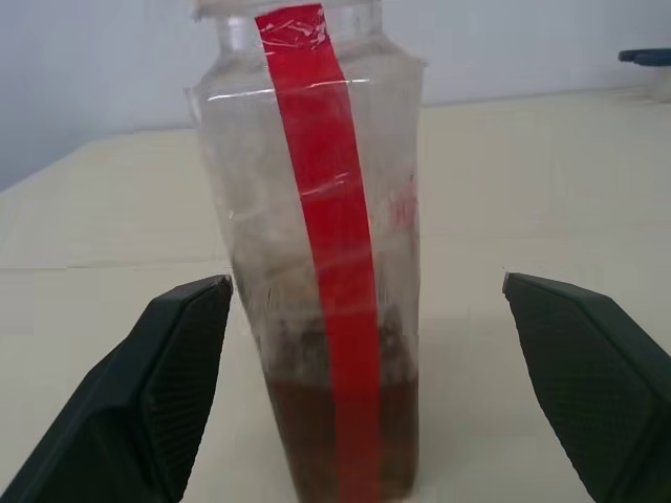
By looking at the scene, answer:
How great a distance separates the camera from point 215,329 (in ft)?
0.293

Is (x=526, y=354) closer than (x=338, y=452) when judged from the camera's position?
Yes

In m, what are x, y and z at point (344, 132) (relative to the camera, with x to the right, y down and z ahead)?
(0.002, -0.023, 0.077)

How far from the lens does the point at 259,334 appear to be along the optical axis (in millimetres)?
106

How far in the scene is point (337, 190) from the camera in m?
0.082

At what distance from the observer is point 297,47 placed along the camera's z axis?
0.252 ft

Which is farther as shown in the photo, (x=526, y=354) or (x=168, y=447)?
(x=526, y=354)

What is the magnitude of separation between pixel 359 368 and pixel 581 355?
0.051m

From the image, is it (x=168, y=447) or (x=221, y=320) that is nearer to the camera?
(x=168, y=447)

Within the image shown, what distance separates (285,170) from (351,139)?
0.046ft

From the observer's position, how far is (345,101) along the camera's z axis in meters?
0.075

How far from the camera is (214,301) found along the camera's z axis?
92mm

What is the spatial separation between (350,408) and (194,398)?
5.1cm

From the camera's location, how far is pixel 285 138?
7.9 centimetres

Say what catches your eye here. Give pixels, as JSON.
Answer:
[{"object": "reddish-brown drink", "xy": [330, 420]}]

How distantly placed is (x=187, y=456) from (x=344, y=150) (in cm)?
6.1

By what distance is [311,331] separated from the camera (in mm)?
99

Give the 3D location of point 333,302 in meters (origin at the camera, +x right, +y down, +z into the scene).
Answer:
(0.000, 0.011, 0.094)
